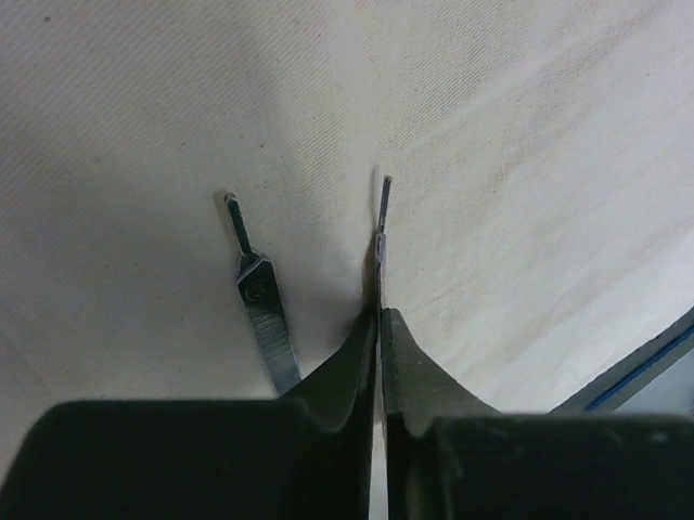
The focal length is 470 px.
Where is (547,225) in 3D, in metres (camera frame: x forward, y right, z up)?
(0.170, 0.075, 0.013)

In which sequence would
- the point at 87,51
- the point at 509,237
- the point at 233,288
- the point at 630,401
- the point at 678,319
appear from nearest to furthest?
1. the point at 87,51
2. the point at 233,288
3. the point at 509,237
4. the point at 678,319
5. the point at 630,401

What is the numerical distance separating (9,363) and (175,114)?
0.060 meters

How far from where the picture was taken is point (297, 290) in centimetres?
12.3

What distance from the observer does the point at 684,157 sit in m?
0.197

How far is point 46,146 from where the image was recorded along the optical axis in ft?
0.252

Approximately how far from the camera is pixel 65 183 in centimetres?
8.1

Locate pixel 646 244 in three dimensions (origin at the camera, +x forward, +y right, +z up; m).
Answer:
(0.233, 0.157, 0.008)

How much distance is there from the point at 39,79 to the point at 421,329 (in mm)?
130

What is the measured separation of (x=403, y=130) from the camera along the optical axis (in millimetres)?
110

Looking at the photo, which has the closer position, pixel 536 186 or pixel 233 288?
pixel 233 288

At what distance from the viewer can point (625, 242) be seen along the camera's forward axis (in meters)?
0.218

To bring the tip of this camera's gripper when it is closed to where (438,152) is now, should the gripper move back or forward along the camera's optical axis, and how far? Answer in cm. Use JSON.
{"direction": "back", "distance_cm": 2.9}

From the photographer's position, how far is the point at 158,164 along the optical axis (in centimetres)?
8.7

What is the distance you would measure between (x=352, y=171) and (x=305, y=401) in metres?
0.055

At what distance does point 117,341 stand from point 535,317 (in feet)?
0.578

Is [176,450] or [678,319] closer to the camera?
[176,450]

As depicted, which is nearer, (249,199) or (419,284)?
(249,199)

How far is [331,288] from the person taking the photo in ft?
0.421

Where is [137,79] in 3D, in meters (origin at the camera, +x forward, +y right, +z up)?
(0.077, -0.034, 0.029)

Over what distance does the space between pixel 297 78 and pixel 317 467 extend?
7.2cm

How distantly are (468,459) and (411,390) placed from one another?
0.171 ft

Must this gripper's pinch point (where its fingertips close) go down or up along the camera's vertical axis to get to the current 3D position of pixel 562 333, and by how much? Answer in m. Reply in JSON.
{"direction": "down", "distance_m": 0.020}

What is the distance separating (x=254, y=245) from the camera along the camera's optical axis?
10.8cm

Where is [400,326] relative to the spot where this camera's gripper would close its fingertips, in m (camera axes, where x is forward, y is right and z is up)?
(-0.025, 0.004, 0.002)

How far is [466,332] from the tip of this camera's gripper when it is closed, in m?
0.054

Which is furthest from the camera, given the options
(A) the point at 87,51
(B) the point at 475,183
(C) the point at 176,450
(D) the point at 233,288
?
(B) the point at 475,183
